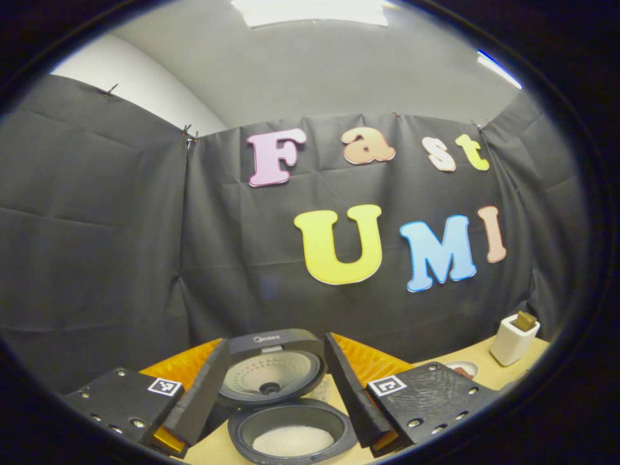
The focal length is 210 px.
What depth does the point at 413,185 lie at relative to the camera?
2.739 ft

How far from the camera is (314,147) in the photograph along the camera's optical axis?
94.7cm

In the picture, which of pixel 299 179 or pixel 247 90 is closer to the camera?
pixel 299 179

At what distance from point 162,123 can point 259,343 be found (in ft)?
4.240

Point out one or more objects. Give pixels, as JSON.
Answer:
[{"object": "round dark rice cooker", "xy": [287, 433]}]

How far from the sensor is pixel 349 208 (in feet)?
2.712

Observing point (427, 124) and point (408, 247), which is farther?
point (427, 124)

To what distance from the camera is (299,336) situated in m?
0.304

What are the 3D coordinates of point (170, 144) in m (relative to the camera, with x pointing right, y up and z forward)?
(-0.754, 0.572, 0.861)

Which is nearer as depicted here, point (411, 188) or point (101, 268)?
point (101, 268)

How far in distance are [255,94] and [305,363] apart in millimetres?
2876

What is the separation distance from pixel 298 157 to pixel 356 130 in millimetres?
372

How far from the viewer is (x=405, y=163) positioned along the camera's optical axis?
870 millimetres

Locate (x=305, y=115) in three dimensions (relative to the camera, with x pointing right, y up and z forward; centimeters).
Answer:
(0.0, 77.1, 102.8)

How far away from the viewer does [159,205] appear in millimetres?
748

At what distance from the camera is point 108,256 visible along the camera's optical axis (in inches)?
17.76

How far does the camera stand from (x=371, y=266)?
74.4cm

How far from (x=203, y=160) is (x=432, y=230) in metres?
1.208
